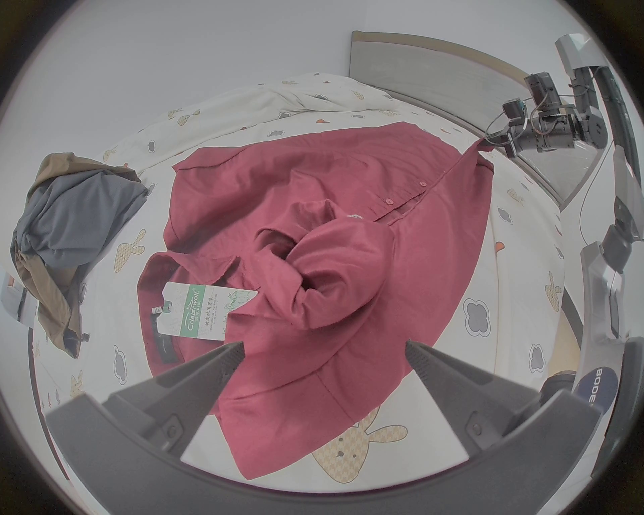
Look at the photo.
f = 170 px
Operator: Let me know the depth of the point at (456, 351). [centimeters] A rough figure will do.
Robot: 13
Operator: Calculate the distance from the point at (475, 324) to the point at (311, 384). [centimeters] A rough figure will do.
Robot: 18
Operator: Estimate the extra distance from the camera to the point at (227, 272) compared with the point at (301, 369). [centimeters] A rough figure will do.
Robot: 5
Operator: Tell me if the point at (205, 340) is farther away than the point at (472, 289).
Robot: Nope.
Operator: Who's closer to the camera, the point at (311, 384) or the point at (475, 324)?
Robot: point at (311, 384)
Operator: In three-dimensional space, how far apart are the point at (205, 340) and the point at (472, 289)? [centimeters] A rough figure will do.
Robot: 28
